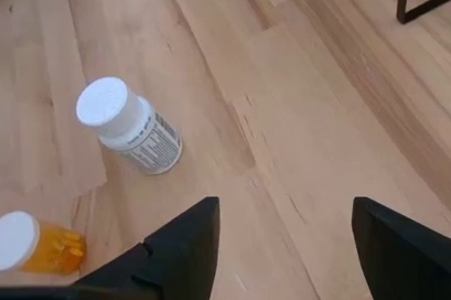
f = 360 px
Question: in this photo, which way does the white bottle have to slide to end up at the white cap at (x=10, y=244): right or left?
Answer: left

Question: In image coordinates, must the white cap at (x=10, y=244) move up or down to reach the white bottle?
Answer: up

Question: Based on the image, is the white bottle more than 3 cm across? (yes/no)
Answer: yes

